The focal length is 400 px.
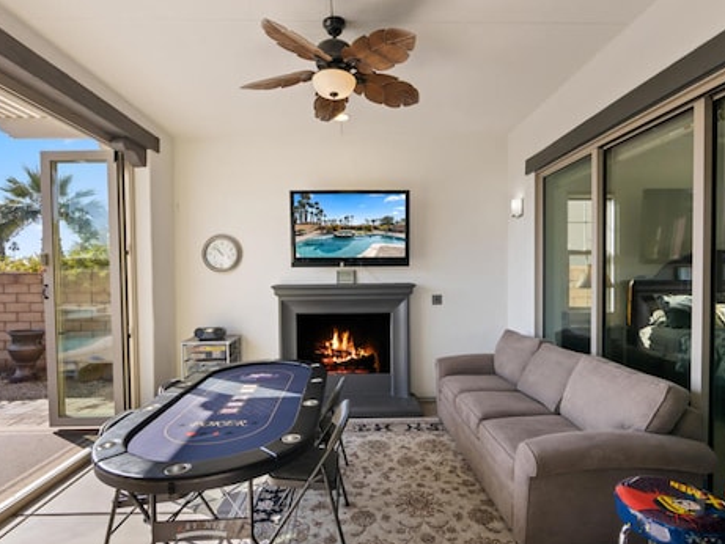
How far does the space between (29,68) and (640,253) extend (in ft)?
12.7

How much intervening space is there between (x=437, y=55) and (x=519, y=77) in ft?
2.51

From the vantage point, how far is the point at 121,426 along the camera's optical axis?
176 centimetres

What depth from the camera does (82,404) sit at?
356cm

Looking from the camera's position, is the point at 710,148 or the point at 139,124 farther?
the point at 139,124

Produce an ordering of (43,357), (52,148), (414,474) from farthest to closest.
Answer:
(43,357)
(52,148)
(414,474)

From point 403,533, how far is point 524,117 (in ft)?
12.0

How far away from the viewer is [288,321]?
4178 mm

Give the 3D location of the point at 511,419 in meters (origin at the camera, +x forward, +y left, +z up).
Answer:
(2.48, -0.93, -0.92)

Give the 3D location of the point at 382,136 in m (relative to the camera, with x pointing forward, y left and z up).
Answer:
(4.27, -0.21, 1.42)

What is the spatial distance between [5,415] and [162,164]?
2818 millimetres

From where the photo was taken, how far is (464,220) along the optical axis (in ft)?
14.3

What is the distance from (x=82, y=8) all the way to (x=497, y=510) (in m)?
3.64

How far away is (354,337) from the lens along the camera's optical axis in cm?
437

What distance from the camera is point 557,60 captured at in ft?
9.35

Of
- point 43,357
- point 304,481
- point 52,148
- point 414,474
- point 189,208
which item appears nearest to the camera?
point 304,481

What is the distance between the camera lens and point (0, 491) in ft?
8.08

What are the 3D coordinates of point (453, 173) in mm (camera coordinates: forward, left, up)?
(4366, -978, 1050)

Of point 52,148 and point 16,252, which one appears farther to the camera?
point 16,252

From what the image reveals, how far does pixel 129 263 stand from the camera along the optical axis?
142 inches

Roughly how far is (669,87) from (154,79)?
3.33m

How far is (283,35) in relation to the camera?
1.88 m

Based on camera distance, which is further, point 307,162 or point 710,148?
point 307,162
